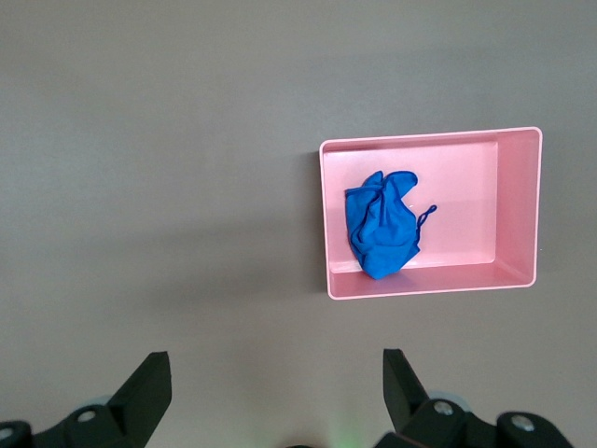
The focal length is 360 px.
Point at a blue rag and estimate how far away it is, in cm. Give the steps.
Position in the image: (384, 229)
Edge pixels: (365, 181), (411, 257)
Apparent size = sqrt((411 - 365)^2 + (257 - 181)^2) = 89 px
Physical size: about 15.2 cm
Distance = focal length * physical size / apparent size = 360 * 15.2 / 89 = 61.5 cm
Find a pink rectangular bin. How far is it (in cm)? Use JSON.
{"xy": [479, 175], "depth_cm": 61.3}
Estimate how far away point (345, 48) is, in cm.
57.9
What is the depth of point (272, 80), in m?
0.59
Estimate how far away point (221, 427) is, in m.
0.70
